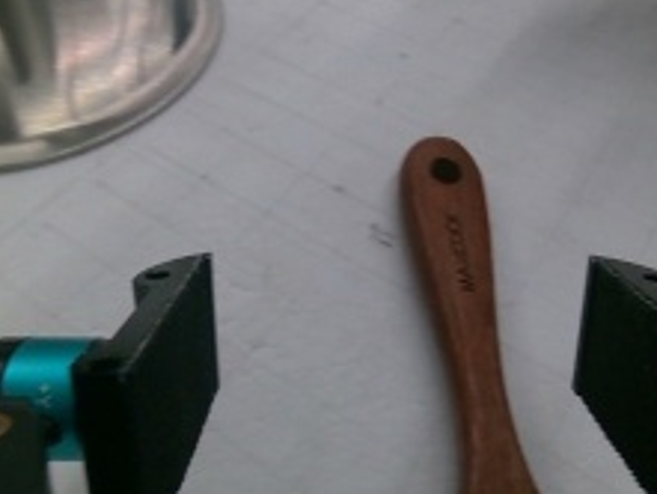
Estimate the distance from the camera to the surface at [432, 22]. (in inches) Approximately 10 in.
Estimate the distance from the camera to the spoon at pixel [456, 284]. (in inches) Approximately 6 in.
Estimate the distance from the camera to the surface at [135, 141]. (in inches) Approximately 8 in.
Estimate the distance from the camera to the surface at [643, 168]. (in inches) Approximately 8 in.
